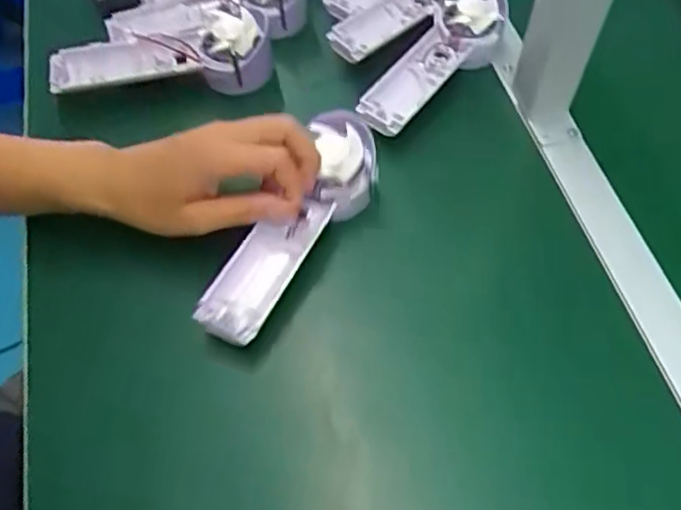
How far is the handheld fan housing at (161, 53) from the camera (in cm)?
51.8
